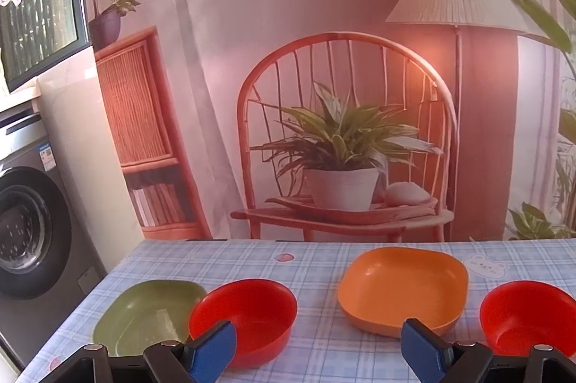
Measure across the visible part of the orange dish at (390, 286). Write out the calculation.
Physical size ≈ 14.7 cm
Edges: (340, 283), (466, 301)
Size in the image = sqrt((466 - 340)^2 + (301 - 283)^2) = 127 px
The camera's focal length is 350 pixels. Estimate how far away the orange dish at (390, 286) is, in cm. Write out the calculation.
Depth = focal length * physical size / size in the image = 350 * 14.7 / 127 = 40.5 cm
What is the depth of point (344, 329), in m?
0.390
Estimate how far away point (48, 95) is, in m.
1.002
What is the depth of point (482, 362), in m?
0.078
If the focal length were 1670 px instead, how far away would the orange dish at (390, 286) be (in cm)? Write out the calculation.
Depth = focal length * physical size / size in the image = 1670 * 14.7 / 127 = 193.3 cm
